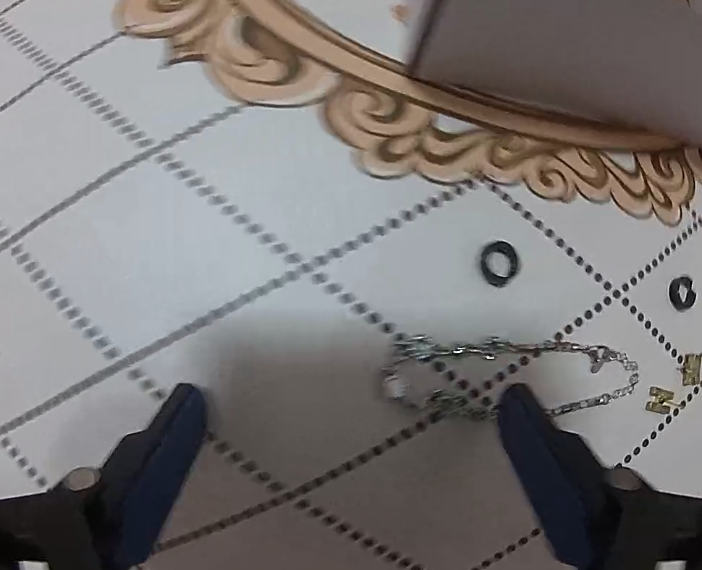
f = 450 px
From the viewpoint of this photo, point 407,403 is 5.0 in away.
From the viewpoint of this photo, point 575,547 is 2.6 in away.
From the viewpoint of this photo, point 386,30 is 5.5 in away.
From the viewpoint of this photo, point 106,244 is 4.8 in away.
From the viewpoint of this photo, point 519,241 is 5.3 in away.
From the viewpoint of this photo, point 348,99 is 5.3 in away.
